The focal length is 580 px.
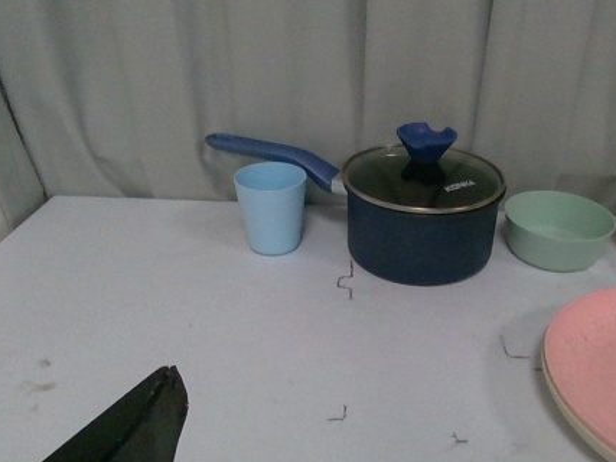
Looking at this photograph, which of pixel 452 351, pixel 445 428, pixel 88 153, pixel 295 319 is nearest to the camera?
pixel 445 428

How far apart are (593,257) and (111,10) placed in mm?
563

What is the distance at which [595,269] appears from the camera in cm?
59.9

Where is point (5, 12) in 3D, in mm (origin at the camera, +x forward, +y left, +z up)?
(619, 309, 223)

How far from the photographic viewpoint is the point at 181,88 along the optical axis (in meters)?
0.648

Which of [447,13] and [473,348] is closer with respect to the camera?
[473,348]

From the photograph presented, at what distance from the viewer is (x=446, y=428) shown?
0.411m

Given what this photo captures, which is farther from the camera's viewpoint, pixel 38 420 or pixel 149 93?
pixel 149 93

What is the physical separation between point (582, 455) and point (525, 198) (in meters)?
0.347

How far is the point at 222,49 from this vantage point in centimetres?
62.6

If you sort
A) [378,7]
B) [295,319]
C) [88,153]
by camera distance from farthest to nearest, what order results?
[88,153], [378,7], [295,319]

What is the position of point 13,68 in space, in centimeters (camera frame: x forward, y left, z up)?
(65.6, 31.9, 17.6)

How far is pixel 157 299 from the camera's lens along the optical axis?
0.569 metres

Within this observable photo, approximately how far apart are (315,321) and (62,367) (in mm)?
216

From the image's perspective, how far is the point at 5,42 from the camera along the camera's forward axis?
63.9cm

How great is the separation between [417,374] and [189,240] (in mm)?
321

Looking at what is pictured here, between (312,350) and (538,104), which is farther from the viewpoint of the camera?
(538,104)

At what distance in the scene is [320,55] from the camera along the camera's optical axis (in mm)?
614

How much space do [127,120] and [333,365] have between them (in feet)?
1.292

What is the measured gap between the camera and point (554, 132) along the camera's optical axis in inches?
24.89

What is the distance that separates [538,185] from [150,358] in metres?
0.477

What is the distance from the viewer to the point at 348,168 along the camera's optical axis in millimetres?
611

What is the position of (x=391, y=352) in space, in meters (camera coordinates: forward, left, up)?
(0.485, -0.072, -0.104)
